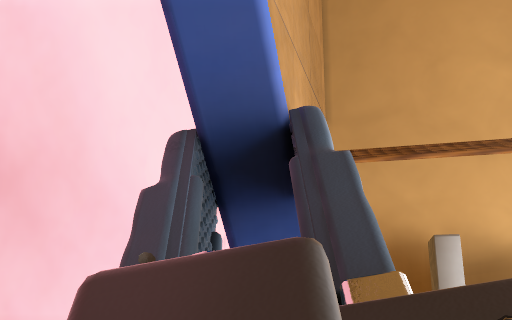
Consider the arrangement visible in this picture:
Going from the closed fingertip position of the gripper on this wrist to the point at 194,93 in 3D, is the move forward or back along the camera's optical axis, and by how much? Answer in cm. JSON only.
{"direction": "back", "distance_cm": 1.9}

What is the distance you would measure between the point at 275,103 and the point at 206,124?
0.074 feet

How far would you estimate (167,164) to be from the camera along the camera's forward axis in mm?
136

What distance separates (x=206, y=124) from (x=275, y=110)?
22mm

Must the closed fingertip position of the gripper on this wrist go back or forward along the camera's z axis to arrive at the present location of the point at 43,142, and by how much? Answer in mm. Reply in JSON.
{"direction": "forward", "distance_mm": 46}

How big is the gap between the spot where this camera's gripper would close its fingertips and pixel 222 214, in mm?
23

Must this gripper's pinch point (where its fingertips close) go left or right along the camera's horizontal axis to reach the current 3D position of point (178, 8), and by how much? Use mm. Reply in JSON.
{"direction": "left", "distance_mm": 20}

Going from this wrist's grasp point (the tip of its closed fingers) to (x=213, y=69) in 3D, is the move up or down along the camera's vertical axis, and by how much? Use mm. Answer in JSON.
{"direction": "up", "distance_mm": 24}

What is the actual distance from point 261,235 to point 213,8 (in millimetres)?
77

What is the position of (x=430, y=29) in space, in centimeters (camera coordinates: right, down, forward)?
(105.9, -79.2, 279.4)

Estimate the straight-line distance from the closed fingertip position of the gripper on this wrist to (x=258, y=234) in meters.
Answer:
0.029

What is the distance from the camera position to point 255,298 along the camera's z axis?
0.049 metres

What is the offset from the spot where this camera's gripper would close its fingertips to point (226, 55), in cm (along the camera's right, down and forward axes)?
(-0.7, -2.8, -2.4)

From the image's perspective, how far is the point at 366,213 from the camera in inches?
4.00

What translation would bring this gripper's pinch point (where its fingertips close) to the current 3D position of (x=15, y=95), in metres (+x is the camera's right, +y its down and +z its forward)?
(-0.097, -0.024, 0.031)

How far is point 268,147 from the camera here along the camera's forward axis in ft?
0.482

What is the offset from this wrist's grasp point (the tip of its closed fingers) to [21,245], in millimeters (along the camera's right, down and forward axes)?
(-94, 37, 29)

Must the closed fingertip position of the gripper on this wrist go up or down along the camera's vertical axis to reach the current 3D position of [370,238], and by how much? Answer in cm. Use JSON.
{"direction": "down", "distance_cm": 1.9}

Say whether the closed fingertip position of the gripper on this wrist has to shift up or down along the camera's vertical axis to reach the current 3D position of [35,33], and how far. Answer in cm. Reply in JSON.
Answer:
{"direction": "up", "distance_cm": 5.3}

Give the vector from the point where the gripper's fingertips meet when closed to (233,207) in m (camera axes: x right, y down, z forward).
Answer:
(-0.006, 0.019, -0.002)
